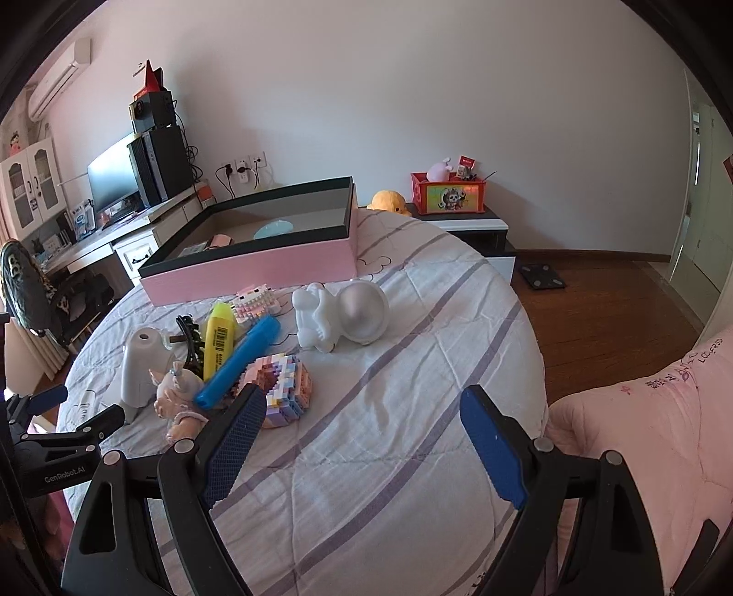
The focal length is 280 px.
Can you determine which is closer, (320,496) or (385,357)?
(320,496)

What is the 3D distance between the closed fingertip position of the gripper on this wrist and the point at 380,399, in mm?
47

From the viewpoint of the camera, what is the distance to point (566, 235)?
57.09 inches

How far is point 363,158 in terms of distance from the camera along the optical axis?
1234 mm

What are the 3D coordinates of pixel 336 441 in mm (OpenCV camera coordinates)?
(-15, 74, 152)

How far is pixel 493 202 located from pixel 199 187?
62.38 inches

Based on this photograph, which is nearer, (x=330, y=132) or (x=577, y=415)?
(x=577, y=415)

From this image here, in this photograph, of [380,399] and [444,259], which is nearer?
[380,399]

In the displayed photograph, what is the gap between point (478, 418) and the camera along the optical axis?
96 millimetres

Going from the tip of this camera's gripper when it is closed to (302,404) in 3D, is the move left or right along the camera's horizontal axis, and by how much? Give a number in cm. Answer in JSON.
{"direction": "left", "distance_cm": 3.8}

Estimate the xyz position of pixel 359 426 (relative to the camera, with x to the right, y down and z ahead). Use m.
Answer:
(-0.001, 0.066, 0.158)

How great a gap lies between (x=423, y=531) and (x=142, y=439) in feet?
0.671

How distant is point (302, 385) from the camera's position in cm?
17.2

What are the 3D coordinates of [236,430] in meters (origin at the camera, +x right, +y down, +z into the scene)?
(-0.042, 0.039, 0.084)

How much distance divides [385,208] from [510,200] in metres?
0.804

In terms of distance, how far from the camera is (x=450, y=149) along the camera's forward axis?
1191 mm

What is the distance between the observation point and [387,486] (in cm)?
12.7

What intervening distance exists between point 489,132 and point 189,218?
5.103ft

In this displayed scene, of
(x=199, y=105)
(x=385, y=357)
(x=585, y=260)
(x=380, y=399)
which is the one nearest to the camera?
(x=380, y=399)

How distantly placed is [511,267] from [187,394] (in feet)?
4.379

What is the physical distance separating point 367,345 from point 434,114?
136.2cm

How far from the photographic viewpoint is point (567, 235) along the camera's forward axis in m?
1.446

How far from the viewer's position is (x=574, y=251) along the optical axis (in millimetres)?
1510

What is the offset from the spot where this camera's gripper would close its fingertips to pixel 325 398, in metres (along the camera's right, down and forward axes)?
(-0.024, 0.018, 0.048)

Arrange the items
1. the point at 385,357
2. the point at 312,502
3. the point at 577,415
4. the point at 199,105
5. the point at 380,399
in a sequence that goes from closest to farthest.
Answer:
1. the point at 312,502
2. the point at 380,399
3. the point at 385,357
4. the point at 577,415
5. the point at 199,105

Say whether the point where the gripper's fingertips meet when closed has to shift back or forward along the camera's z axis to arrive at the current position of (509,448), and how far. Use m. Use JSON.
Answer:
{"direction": "back", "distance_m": 0.058}

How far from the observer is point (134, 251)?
3.014 ft
